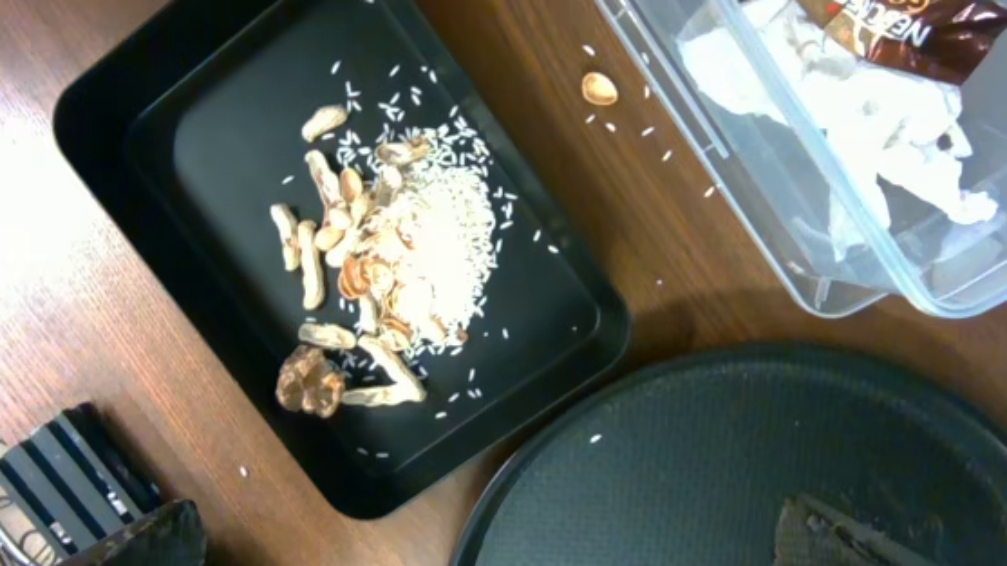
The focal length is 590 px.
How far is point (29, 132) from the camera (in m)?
0.33
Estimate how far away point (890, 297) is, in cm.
32.7
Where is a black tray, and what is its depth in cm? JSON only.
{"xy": [181, 114], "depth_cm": 32.7}
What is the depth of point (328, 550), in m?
0.35
